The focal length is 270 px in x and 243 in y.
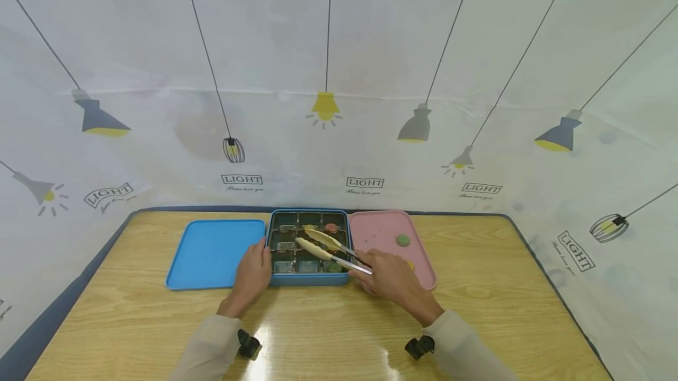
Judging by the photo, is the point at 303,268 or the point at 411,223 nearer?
the point at 303,268

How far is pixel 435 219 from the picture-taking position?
0.723 metres

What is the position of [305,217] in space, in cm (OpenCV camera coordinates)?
(-7.8, 7.1, 63.8)

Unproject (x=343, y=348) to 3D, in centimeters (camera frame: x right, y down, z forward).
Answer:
(1.0, 32.1, 48.6)

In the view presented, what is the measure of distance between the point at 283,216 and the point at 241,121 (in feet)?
0.833

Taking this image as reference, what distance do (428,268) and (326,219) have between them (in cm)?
28.6

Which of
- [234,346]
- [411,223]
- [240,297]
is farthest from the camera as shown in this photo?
[411,223]

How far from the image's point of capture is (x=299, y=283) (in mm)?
558

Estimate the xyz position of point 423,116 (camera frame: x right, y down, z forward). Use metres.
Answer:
(0.167, -0.162, 0.520)

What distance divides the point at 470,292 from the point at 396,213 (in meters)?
0.260

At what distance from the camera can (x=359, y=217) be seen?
69.9 centimetres

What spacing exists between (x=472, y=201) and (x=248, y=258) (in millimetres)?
569

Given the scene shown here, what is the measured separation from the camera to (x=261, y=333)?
1.617 feet

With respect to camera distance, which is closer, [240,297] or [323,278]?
[240,297]

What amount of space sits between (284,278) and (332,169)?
0.286m

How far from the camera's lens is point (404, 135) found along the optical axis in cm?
54.9

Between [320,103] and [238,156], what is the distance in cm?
22.4

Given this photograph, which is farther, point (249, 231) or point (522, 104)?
point (249, 231)

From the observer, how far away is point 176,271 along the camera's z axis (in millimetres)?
551

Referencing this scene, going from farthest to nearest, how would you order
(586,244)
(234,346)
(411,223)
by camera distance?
(411,223) → (586,244) → (234,346)

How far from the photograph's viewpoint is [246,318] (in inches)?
20.36

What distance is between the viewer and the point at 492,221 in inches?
28.76

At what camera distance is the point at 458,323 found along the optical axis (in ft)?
1.265
